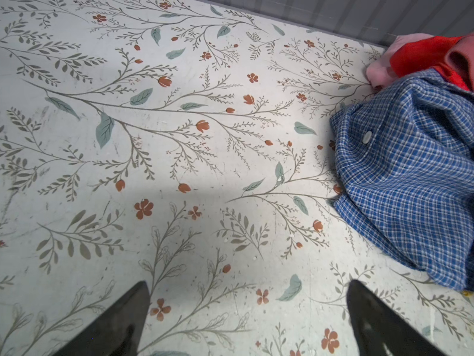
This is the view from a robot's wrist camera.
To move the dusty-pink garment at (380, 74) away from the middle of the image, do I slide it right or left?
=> right
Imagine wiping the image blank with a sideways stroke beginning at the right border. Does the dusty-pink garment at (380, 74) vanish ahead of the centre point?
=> yes
